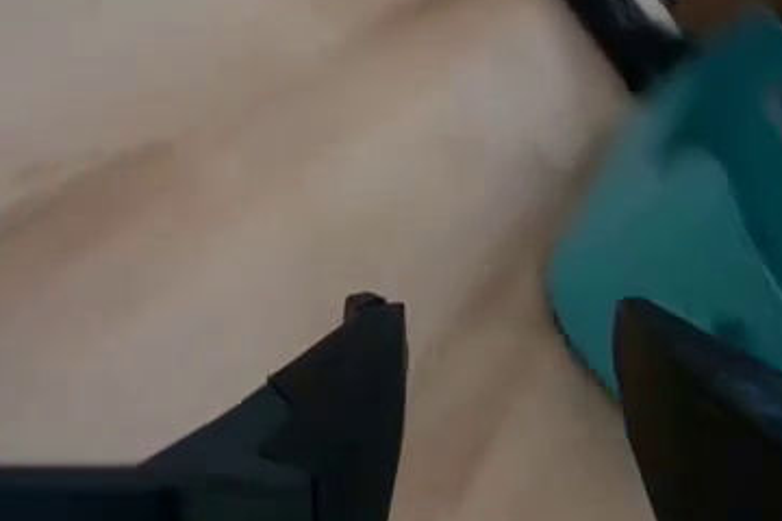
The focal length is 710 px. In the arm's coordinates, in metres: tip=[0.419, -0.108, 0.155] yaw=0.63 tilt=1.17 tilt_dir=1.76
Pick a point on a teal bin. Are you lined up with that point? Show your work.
Teal bin: at (737, 226)
Where the gripper would land if it went straight down: (93, 509)
Offset right in the picture ≈ 0.173 m
Offset up in the picture ≈ 0.117 m
Picture right, in the arm's axes = (cos(yaw), sin(yaw)) = (cos(0.63), sin(0.63)) = (0.808, 0.589)
Picture up, in the arm's axes = (-sin(yaw), cos(yaw)) = (-0.589, 0.808)
Move = offset right * picture right + offset up * picture up = 0.173 * (0.808, 0.589) + 0.117 * (-0.589, 0.808) = (0.071, 0.196) m
Goal = tip + move = (0.419, -0.108) + (0.071, 0.196) = (0.490, 0.088) m
Distance to move = sqrt(0.071^2 + 0.196^2) = 0.208 m
Lined up (within 0.02 m)? 0.208 >= 0.02, so no
